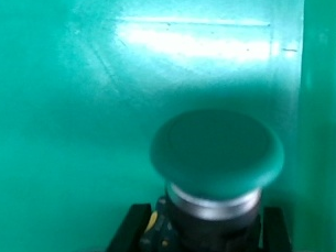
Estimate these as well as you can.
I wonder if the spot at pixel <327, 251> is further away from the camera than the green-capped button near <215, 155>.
Yes
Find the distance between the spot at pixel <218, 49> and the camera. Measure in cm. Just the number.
19.0
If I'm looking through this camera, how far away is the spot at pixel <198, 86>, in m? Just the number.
0.194
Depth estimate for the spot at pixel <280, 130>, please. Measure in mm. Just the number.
190
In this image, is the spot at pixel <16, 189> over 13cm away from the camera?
Yes
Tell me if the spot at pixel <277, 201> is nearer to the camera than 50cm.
Yes
